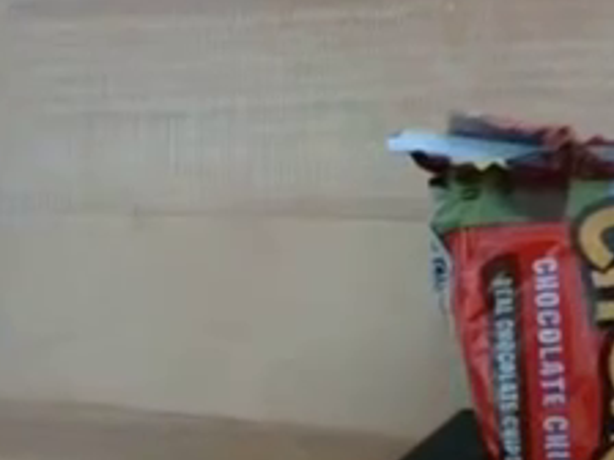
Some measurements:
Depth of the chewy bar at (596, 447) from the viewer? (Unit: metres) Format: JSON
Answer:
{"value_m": 0.081}
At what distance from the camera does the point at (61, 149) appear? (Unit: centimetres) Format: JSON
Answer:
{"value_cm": 12.6}
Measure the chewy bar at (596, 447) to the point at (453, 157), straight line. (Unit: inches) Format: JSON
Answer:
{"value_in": 1.3}
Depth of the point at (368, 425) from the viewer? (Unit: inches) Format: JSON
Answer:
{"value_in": 4.4}
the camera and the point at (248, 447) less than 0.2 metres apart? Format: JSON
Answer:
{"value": true}
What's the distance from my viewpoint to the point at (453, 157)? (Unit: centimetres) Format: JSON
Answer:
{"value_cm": 9.0}
